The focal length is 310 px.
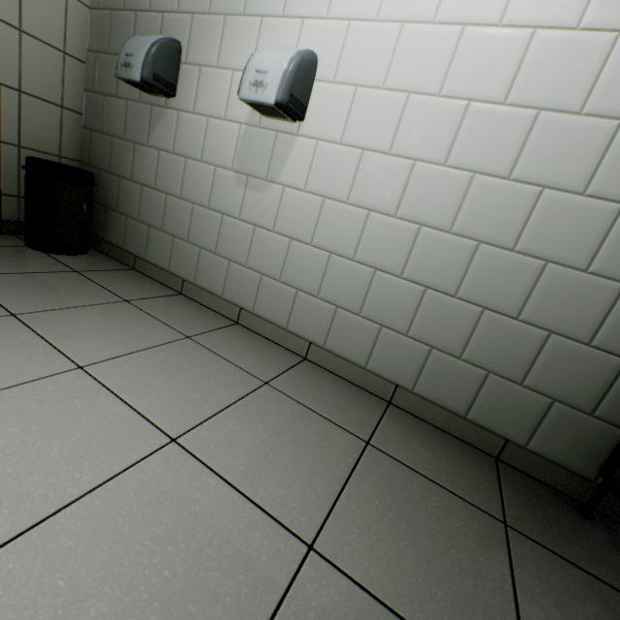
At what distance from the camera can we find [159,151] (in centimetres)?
203

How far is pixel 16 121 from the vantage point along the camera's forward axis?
204 centimetres

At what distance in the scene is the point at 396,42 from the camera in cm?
133

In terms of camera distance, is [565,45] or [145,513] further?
[565,45]

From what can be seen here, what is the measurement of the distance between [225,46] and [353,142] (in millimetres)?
963

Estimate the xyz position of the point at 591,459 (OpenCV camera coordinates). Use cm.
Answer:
(112, 59, 123)

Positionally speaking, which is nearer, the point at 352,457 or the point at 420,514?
the point at 420,514

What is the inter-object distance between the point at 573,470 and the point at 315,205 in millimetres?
1620

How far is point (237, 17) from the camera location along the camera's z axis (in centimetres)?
164

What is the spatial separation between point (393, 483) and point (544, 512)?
1.97 feet

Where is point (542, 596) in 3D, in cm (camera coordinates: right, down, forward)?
(63, 77, 83)

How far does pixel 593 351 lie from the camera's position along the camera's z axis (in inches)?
46.4

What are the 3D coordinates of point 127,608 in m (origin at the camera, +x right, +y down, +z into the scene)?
(-0.34, 0.55, 0.58)

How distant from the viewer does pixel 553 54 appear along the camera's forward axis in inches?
43.6

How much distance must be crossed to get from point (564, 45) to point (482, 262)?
78 centimetres

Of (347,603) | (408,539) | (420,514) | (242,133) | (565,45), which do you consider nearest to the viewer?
(347,603)

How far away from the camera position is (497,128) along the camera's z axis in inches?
47.7

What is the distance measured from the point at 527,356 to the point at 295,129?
4.95ft

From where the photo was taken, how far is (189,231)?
2016mm

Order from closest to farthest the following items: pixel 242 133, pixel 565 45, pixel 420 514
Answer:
pixel 420 514, pixel 565 45, pixel 242 133

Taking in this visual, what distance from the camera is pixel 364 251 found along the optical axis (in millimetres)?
1518

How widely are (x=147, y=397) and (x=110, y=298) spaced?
92 centimetres

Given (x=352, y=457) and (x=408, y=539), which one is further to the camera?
(x=352, y=457)
